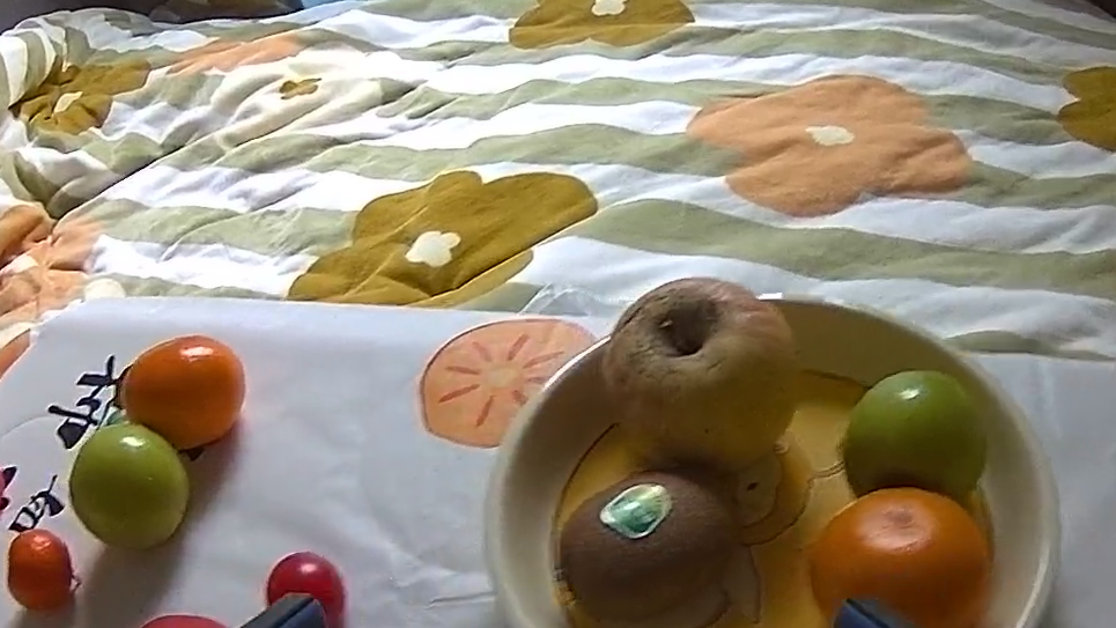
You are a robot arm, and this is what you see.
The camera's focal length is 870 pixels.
Suppose the green fruit at (130,481) was accidentally set down in the brown kiwi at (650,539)'s spot. To return it, should it go left or right in this view?
=> left
If the green fruit at (130,481) and the brown kiwi were both pushed rightward across the camera's view, which of the green fruit at (130,481) or the brown kiwi would be in the lead?
=> the brown kiwi
